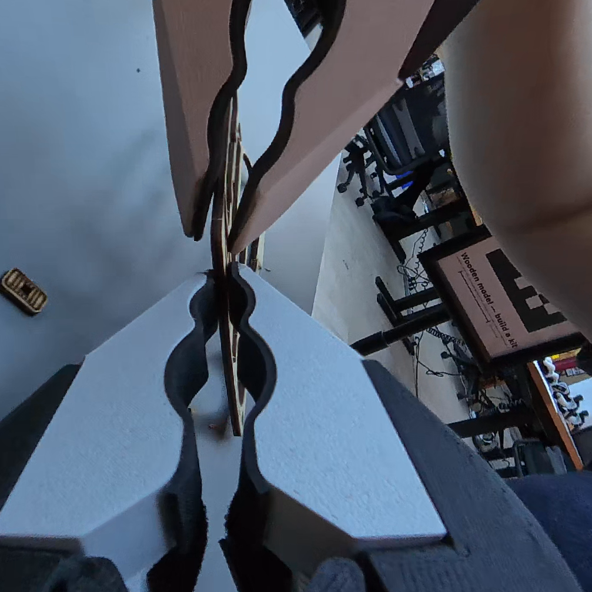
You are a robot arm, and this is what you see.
<question>I need to know: is the spot at 358,9 over 9 inches from the camera?</question>
<answer>nope</answer>
<question>For the spot at 381,224 and the spot at 409,159, whose distance to the camera is larger?</question>
<answer>the spot at 381,224</answer>
<question>Judge whether the spot at 82,325 lies more than 8 inches away from the camera.</question>
<answer>nope</answer>
